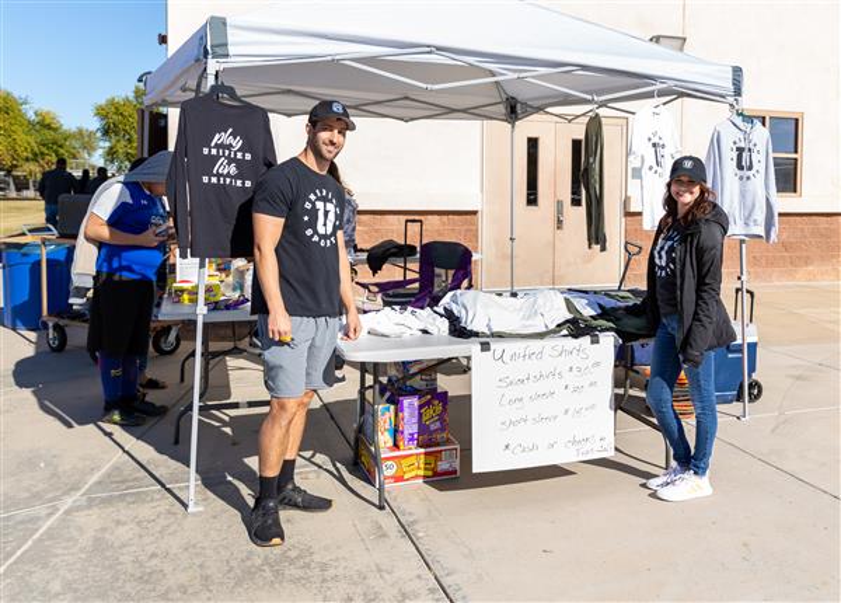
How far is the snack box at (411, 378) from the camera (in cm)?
418.4
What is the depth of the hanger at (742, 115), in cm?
520.7
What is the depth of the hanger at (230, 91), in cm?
355.3
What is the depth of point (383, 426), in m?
4.039
